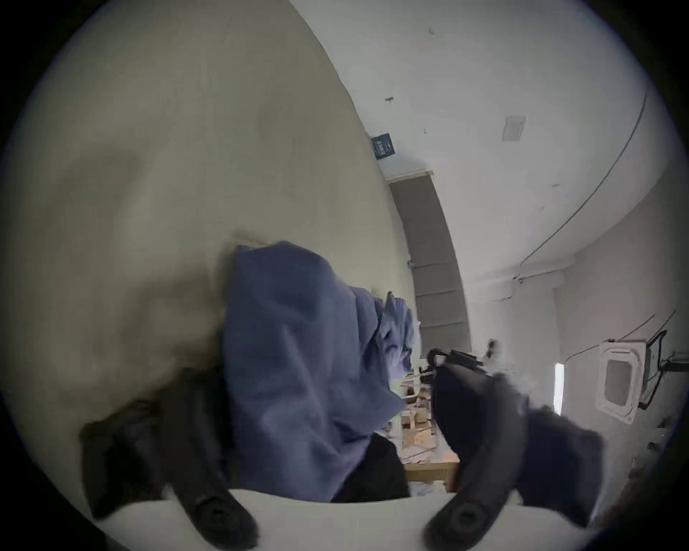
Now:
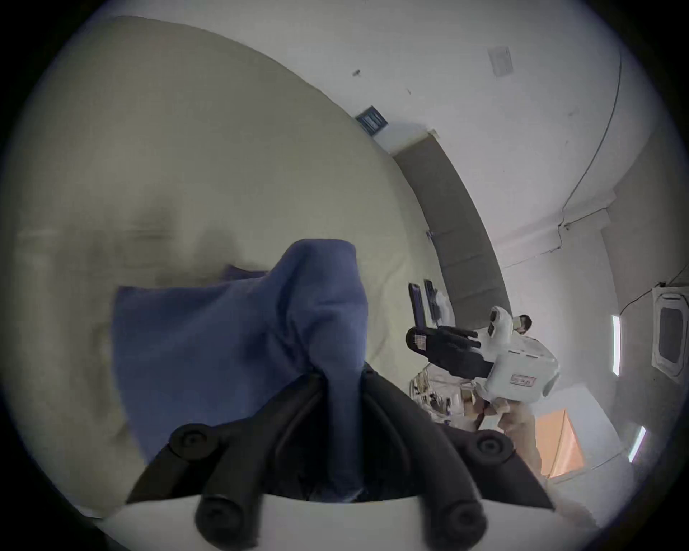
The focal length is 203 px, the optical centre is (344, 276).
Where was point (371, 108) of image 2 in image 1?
[387, 135]
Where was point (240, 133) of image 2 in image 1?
[317, 116]
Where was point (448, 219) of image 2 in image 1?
[428, 254]
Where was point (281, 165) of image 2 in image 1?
[340, 163]
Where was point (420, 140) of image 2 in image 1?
[417, 177]
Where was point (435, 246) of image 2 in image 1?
[412, 276]
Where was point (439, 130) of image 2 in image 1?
[436, 173]
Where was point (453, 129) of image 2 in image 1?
[447, 174]
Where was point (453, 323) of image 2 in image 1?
[419, 348]
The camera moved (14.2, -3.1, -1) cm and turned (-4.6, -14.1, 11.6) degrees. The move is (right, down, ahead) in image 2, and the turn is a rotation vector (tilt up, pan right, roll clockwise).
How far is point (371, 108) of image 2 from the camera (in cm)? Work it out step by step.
Match in image 1: (387, 135)
Lens distortion: too large to triangulate
Depth by eye ≈ 85.3 cm
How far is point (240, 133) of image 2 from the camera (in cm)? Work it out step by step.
Match in image 1: (317, 116)
Lens distortion: too large to triangulate
Depth by eye ≈ 26.0 cm
